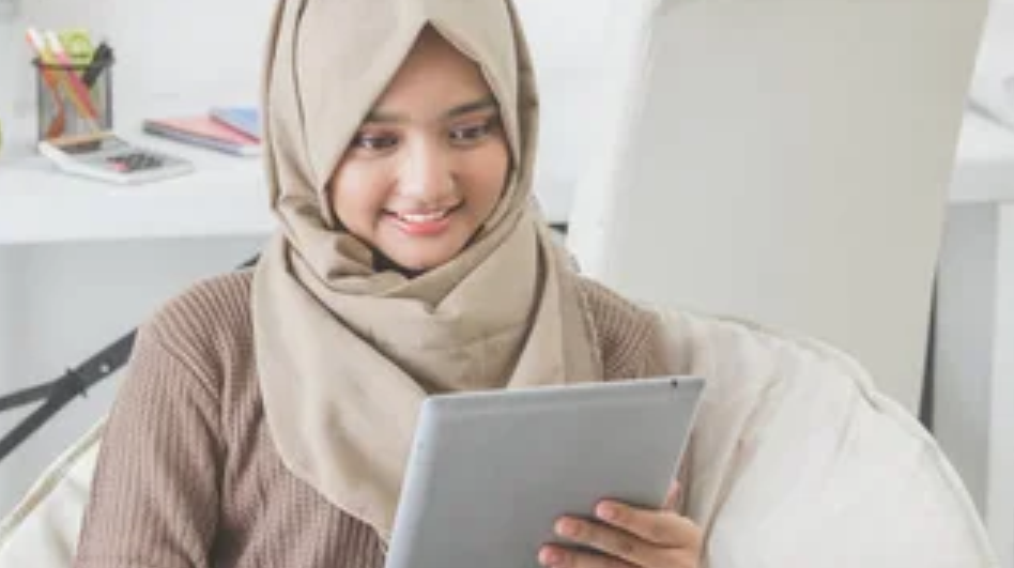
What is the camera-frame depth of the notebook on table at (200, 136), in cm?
309.2
